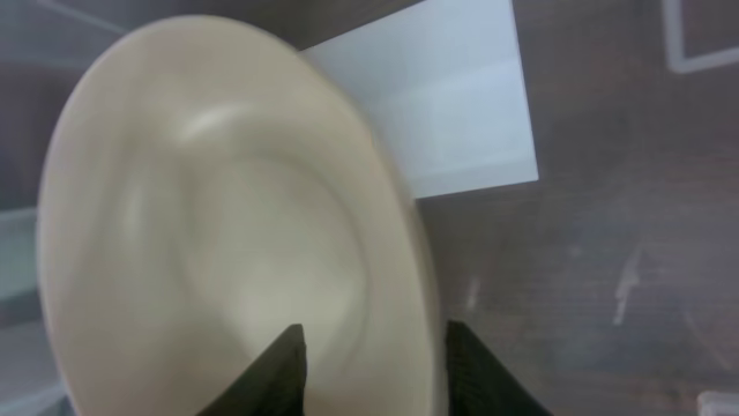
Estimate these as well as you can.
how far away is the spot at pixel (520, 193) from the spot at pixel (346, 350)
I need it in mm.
Around 99 mm.

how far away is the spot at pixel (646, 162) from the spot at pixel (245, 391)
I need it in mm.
Around 130 mm.

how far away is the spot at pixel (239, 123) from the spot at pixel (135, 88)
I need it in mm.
Around 46 mm.

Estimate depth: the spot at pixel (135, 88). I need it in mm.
Around 164 mm.

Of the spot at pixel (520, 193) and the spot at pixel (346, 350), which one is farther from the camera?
The spot at pixel (346, 350).

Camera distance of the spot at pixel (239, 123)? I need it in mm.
Around 174 mm.

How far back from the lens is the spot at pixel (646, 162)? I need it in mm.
Around 118 mm.

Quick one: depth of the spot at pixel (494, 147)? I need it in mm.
Around 136 mm.

